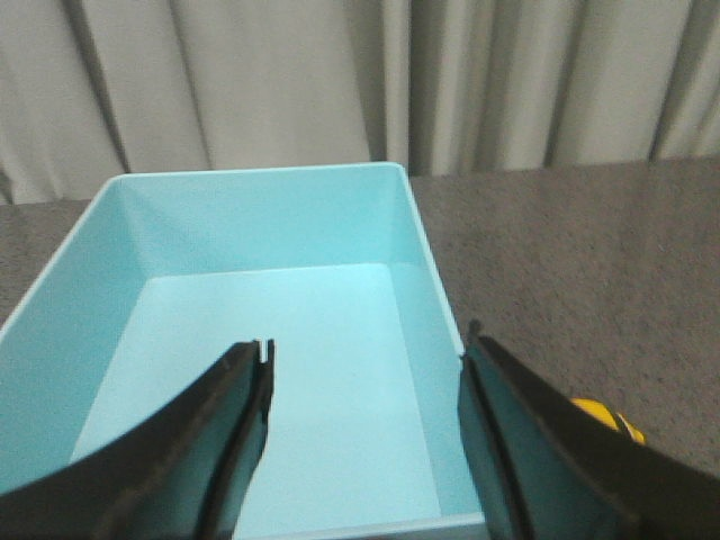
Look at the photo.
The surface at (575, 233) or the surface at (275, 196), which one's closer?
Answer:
the surface at (275, 196)
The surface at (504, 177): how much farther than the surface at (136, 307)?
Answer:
19.6 cm
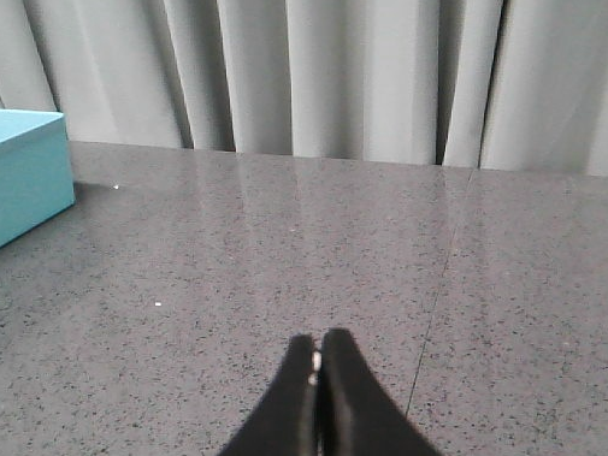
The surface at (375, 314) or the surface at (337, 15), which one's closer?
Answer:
the surface at (375, 314)
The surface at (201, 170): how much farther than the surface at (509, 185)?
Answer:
10.7 cm
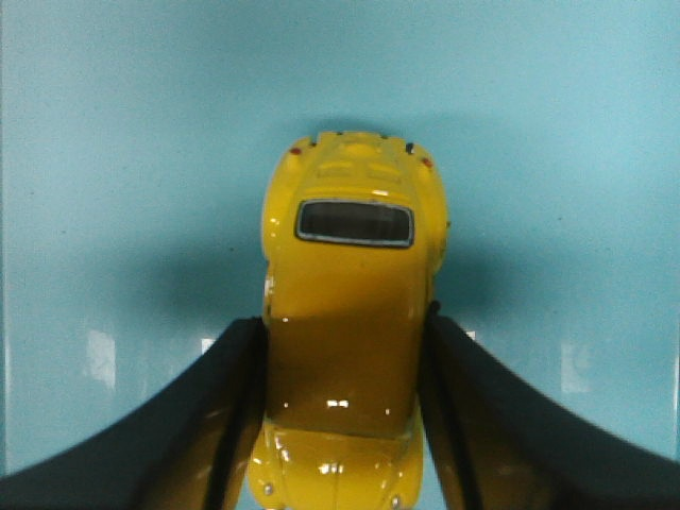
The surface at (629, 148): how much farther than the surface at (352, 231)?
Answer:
4.9 cm
